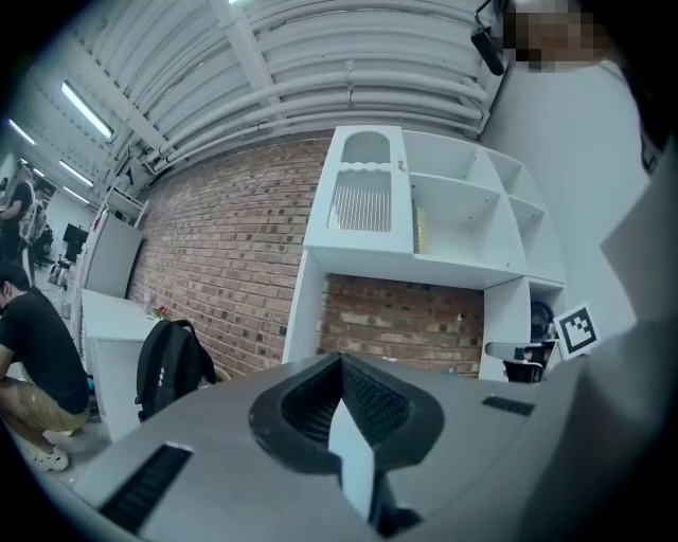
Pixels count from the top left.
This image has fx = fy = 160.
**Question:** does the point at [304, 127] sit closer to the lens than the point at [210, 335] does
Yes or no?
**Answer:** No.

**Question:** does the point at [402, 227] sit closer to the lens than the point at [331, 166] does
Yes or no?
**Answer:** Yes.

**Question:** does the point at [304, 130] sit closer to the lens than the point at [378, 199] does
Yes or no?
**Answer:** No.

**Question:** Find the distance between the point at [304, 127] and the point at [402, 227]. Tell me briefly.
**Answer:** About 150.0 centimeters, straight-line.

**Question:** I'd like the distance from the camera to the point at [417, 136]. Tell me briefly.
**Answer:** Around 57.1 centimeters.

